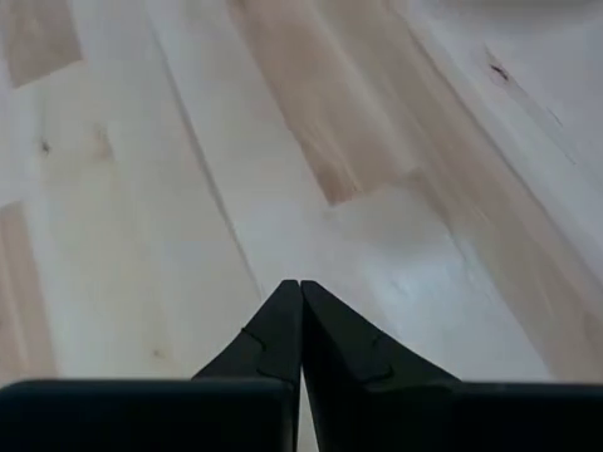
The point at (353, 290) is at a depth of one hundred seventy-two millimetres.
From the viewpoint of this photo, the point at (331, 186) is one hundred eighty-nine millimetres away.
The z-distance from the camera to the point at (548, 212) is one hundred seventy-nine millimetres.
The distance from the camera to the point at (191, 334) is one hundred sixty-nine millimetres.
Between the point at (410, 232) and the point at (268, 87), the lens is nearest to the point at (410, 232).
The distance of the point at (410, 232) from the point at (353, 290) is about thirty-five millimetres.
